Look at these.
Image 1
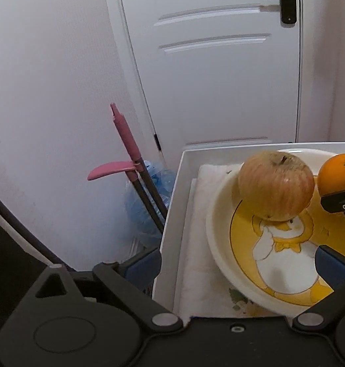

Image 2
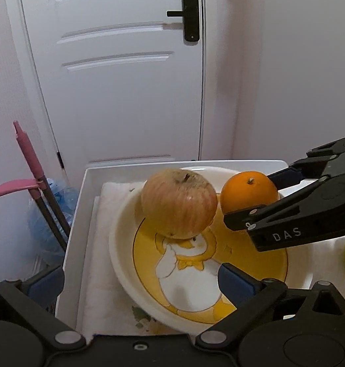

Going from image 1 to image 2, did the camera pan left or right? right
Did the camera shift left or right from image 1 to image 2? right
